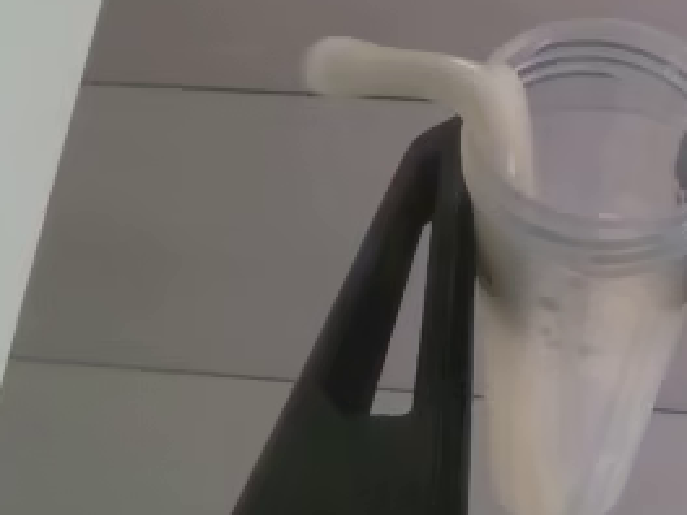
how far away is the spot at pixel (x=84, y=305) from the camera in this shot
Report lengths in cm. Around 117.4cm.
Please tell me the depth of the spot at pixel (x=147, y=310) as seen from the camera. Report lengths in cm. Approximately 115.3cm.
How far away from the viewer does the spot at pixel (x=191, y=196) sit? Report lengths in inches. Close to 46.7in.
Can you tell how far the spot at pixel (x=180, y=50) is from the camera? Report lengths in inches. Somewhere near 47.8in.
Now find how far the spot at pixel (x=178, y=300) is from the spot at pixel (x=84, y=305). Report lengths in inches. About 4.8in.
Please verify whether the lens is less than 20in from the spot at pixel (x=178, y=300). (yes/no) no
